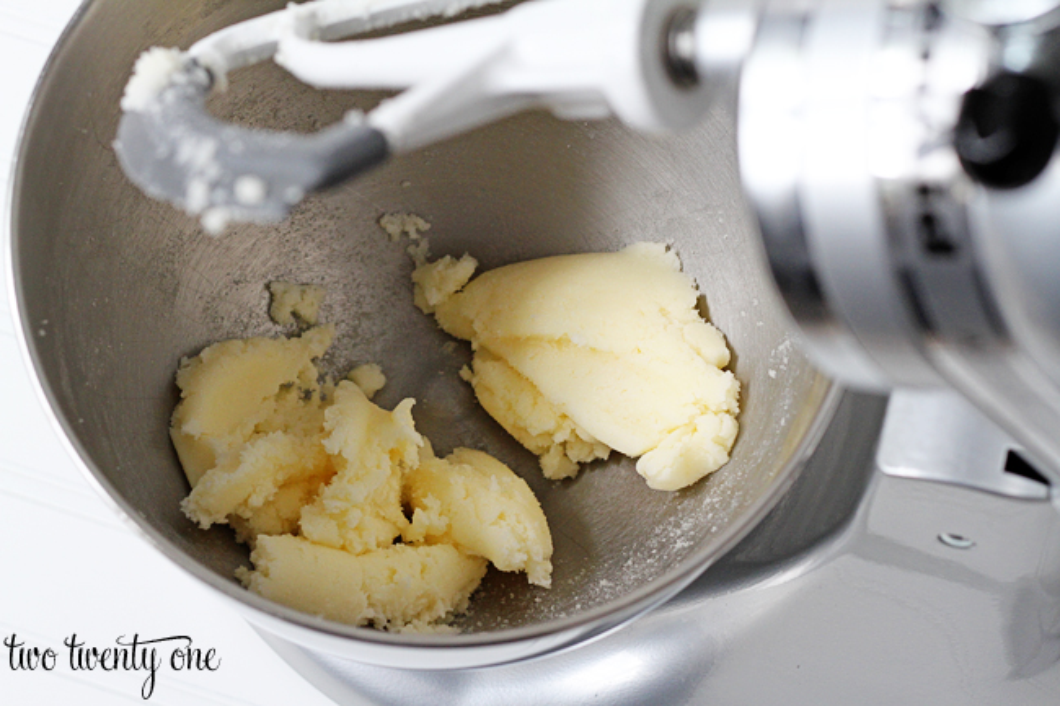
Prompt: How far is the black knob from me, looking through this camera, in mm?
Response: 345 millimetres.

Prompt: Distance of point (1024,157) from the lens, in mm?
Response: 348 millimetres.

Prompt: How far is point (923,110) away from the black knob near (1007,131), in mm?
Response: 22 millimetres.

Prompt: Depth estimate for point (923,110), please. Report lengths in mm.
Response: 358 millimetres.

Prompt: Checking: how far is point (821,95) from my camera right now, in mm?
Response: 369 millimetres.

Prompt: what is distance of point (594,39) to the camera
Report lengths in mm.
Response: 405 millimetres.

